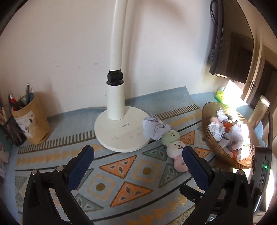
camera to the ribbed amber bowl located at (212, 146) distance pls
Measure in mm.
roughly 196 millimeters
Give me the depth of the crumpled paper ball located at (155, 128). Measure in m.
roughly 0.219 meters
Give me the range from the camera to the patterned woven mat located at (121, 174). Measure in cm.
roughly 18.9 centimeters
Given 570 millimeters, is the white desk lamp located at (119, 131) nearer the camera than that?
yes
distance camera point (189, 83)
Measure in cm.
roughly 43.9 centimeters
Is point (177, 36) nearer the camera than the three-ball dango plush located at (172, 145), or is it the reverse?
the three-ball dango plush located at (172, 145)
